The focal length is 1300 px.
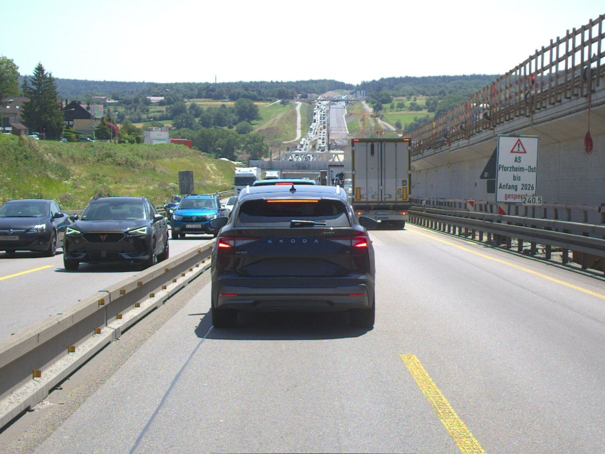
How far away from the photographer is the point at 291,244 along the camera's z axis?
44.1 ft

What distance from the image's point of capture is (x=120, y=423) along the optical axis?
866 cm

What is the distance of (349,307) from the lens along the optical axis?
13479mm

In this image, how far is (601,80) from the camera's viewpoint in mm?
36540

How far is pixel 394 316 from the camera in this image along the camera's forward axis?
15.9 metres

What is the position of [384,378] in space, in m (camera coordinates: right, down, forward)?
(0.67, 1.23, 10.62)

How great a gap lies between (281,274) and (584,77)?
2713 centimetres

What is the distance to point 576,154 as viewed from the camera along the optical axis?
4601 cm

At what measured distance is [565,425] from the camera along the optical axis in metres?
8.57

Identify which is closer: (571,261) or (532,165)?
(571,261)

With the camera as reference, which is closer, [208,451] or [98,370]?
[208,451]

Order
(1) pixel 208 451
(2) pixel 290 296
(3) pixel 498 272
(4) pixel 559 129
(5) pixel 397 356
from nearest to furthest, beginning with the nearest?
(1) pixel 208 451, (5) pixel 397 356, (2) pixel 290 296, (3) pixel 498 272, (4) pixel 559 129

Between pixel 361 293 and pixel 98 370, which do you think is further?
pixel 361 293

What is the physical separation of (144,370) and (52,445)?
328cm

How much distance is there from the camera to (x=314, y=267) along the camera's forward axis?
1341 cm

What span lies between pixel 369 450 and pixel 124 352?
5084 mm

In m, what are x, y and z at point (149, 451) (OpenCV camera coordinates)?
(-0.91, 1.33, 7.71)

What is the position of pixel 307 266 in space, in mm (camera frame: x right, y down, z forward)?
(54, 403, 13498)

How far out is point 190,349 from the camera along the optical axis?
12716 mm

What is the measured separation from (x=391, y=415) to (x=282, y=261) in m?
4.65

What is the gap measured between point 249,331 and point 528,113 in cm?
3754

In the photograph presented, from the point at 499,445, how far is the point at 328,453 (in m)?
1.09

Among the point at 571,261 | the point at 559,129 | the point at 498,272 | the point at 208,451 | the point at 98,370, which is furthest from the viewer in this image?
the point at 559,129
